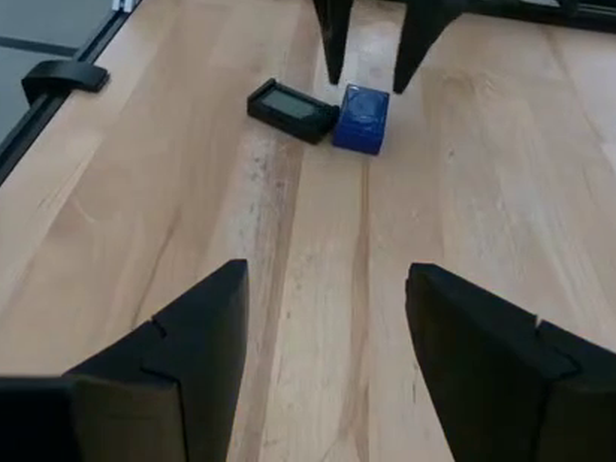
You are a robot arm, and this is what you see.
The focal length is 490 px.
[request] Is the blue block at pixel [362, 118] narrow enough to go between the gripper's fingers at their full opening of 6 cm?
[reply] Yes.
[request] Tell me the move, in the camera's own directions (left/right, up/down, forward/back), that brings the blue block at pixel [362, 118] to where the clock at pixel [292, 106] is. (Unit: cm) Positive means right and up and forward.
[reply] -5.0, 1.1, 1.3
